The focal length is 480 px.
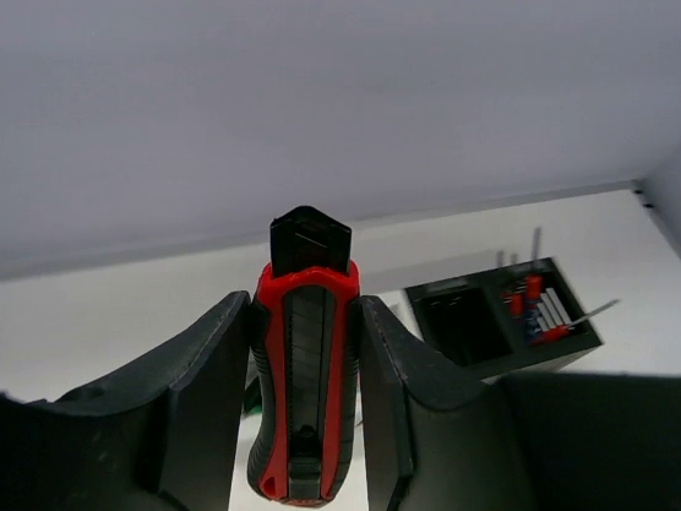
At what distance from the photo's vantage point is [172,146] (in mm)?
481

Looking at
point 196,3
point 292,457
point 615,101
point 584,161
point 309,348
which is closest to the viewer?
point 309,348

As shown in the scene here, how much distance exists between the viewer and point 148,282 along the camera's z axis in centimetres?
58.3

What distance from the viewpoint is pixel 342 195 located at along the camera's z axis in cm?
64.3

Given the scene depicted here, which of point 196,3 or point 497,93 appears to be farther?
point 497,93

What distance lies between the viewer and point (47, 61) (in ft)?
1.202

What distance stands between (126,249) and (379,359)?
58.5 cm

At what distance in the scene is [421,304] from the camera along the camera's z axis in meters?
0.490

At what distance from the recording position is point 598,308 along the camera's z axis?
684 mm

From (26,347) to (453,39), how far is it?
561 millimetres

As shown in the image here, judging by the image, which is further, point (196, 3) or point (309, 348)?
point (196, 3)

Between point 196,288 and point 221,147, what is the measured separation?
0.187 meters

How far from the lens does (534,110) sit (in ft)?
1.975

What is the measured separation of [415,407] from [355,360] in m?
0.084

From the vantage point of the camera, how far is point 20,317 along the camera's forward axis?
53.2 centimetres

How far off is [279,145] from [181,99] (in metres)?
0.123

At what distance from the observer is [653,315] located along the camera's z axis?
27.30 inches

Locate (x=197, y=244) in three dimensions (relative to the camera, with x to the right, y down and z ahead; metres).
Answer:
(-0.190, -0.015, 0.630)

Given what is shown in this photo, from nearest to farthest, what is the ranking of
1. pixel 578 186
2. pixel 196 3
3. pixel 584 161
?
pixel 196 3, pixel 584 161, pixel 578 186

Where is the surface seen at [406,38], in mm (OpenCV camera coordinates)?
(62, -204, 450)

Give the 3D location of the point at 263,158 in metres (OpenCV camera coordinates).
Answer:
(-0.087, -0.110, 0.538)

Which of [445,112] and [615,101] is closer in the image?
[445,112]

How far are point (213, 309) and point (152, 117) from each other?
376 millimetres
